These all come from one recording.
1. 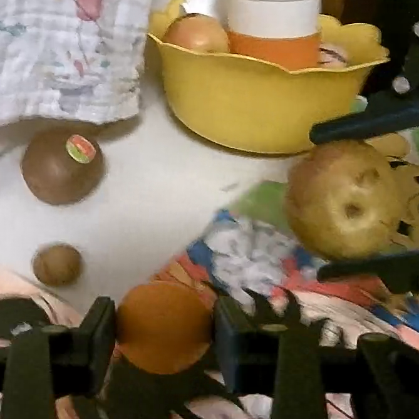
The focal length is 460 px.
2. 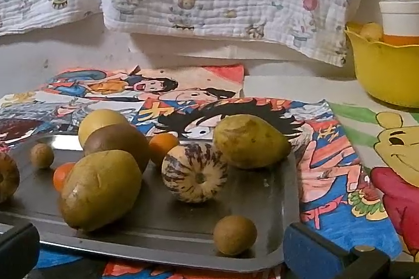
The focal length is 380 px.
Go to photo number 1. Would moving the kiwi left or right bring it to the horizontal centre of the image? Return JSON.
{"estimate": "right"}

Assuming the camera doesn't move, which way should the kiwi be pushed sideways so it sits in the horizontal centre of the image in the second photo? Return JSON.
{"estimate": "right"}

